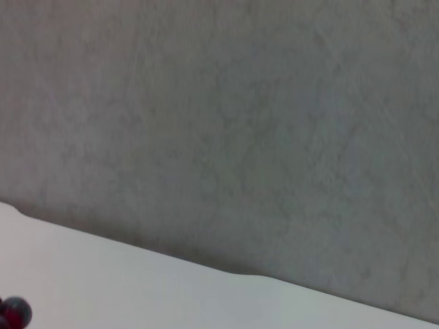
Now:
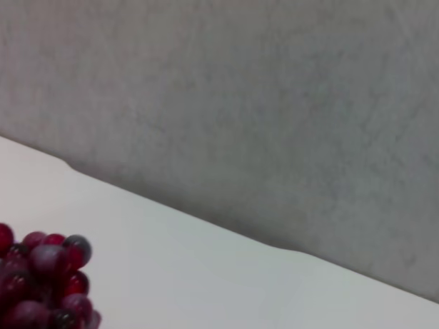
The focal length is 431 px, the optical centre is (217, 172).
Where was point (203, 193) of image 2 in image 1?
[159, 225]
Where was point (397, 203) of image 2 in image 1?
[346, 219]
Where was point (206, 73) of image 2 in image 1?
[151, 107]
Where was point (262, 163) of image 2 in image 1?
[214, 191]
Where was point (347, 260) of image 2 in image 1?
[305, 279]
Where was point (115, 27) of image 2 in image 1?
[55, 67]
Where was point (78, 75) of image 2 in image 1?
[20, 117]
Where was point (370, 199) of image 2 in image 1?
[319, 217]
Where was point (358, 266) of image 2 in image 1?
[316, 283]
